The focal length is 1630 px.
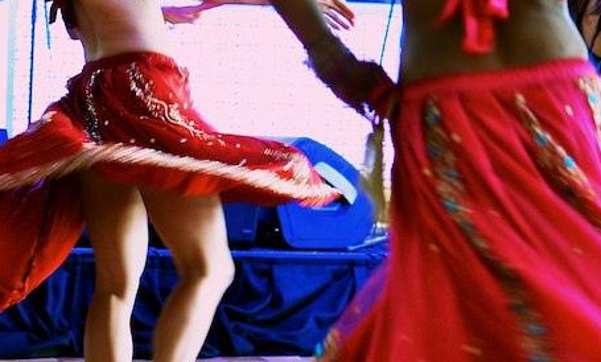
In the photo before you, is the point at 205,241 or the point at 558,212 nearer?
the point at 558,212

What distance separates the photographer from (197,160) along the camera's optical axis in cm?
335

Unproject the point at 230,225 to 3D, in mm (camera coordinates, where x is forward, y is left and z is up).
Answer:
(6296, 270, -171)

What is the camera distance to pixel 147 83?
135 inches

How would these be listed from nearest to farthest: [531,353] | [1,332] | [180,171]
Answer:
[531,353]
[180,171]
[1,332]

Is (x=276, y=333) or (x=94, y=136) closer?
(x=94, y=136)

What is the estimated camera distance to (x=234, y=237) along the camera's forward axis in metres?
6.32

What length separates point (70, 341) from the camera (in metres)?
5.99

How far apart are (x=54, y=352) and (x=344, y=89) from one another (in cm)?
398

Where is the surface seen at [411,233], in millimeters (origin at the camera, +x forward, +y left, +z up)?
(2107, -141, -66)

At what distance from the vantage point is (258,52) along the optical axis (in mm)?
7542

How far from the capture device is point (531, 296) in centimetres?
195

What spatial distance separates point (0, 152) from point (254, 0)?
2.11ft

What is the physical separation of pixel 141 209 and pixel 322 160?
10.9 ft

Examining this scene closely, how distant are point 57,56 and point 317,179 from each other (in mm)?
3884

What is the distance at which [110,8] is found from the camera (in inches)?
137

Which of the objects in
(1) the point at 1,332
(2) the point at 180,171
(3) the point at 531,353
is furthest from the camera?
(1) the point at 1,332

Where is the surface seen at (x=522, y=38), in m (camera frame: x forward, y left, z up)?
(2.13, -0.29, 0.18)

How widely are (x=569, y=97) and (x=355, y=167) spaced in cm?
530

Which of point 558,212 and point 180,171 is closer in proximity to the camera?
point 558,212

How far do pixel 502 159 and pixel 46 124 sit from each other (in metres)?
1.60

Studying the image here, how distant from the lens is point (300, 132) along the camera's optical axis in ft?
25.1

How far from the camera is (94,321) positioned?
3.56 metres
